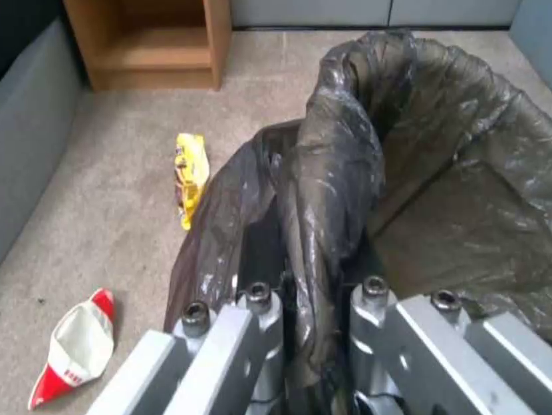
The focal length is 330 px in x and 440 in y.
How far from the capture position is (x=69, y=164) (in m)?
0.830

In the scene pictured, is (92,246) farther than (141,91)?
No

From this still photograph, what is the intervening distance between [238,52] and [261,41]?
0.098 m

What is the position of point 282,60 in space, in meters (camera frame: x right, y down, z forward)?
(0.021, -0.369, 1.101)

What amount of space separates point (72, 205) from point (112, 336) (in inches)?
11.93

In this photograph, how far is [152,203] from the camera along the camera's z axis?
0.759 m

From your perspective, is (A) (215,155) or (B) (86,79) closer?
(A) (215,155)

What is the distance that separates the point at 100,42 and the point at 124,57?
0.103 m

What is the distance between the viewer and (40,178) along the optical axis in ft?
2.534

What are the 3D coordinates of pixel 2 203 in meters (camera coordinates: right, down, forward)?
(-0.572, -0.006, 0.668)

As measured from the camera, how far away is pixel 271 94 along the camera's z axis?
988 mm

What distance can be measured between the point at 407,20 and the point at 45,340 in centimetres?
126.5

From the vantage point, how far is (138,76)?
1.019 metres

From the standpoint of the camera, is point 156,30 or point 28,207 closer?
point 28,207

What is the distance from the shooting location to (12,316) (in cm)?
59.6

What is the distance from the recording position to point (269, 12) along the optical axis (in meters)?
1.195

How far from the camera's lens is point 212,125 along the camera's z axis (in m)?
0.907

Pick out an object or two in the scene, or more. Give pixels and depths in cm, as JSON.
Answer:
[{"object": "red-white carton", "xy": [75, 348], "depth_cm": 54.7}]
